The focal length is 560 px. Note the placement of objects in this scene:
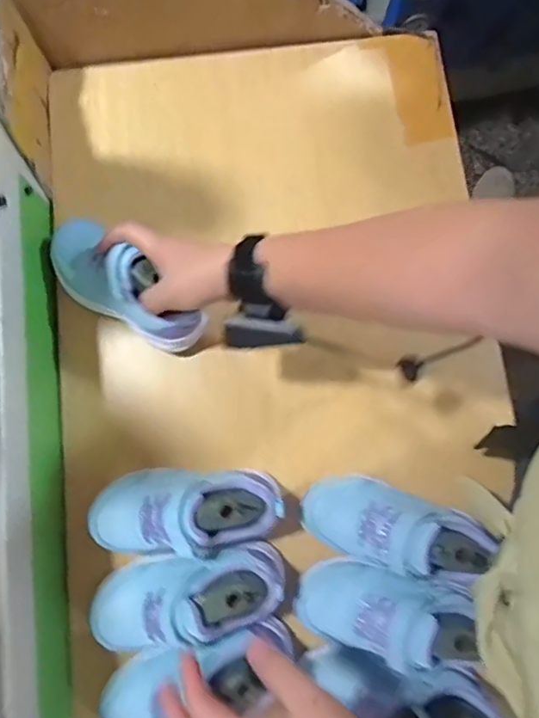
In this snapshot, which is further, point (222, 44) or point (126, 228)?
point (222, 44)

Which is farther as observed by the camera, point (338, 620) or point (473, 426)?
point (473, 426)

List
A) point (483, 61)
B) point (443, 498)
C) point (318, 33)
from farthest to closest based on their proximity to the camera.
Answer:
point (483, 61)
point (318, 33)
point (443, 498)

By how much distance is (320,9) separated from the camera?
2.052 feet

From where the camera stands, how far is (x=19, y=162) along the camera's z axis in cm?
55.7

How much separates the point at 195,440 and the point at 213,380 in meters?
0.068

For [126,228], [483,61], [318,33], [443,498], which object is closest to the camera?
[126,228]

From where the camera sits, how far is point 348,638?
1.724ft

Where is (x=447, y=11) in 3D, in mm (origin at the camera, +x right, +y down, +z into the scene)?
(393, -770, 1207)

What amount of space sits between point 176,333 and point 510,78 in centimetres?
129.7

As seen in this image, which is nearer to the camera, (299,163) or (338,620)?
(338,620)

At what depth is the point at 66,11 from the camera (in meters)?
0.592

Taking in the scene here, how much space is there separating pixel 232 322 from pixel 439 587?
311 mm

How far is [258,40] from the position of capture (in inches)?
25.82

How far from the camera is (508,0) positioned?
1.154 meters

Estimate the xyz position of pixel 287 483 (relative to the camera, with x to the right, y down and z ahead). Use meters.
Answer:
(0.018, 0.132, 0.609)

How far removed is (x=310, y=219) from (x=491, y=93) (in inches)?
44.21

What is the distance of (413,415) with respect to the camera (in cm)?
60.3

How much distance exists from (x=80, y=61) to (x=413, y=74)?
1.314 ft

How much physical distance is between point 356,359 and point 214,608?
28.2cm

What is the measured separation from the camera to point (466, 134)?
1.454 m

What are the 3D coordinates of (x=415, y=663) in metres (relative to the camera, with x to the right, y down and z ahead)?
(0.121, 0.253, 0.487)

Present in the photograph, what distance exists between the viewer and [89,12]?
595 mm
